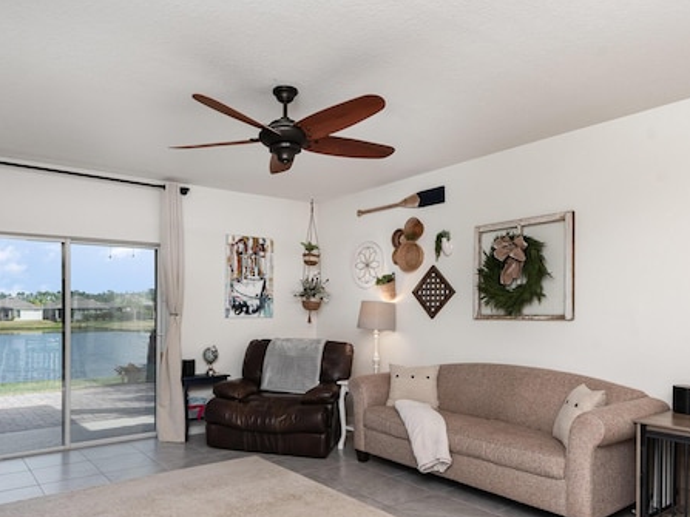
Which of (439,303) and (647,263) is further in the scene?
(439,303)

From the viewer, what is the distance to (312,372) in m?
5.36

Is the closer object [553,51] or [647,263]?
[553,51]

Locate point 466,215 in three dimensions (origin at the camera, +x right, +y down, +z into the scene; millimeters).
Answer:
(1061, -375, 4882)

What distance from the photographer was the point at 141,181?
5.22 metres

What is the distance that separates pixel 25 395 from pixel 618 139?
207 inches

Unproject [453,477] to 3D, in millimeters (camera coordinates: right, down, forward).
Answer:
(756, 1555, 3800)

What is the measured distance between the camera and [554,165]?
4.27 m

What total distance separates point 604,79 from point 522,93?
0.43m

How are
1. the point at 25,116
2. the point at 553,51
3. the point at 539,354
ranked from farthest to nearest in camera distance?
the point at 539,354, the point at 25,116, the point at 553,51

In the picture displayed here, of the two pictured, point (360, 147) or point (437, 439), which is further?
point (437, 439)

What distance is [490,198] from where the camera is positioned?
470cm

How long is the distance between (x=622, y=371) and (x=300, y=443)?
8.52ft

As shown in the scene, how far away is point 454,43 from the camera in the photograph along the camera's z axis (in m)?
2.78

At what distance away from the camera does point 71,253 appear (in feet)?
15.9

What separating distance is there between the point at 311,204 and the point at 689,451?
14.6 ft

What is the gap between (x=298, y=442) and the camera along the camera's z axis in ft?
15.4

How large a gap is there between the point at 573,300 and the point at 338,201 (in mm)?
2998

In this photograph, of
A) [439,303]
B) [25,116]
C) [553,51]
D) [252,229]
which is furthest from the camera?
[252,229]

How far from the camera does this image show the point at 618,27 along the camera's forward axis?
8.79 feet

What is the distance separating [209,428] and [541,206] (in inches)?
138

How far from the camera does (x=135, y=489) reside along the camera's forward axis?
11.8 feet

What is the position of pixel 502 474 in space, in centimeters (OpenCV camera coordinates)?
(101, 140, 351)
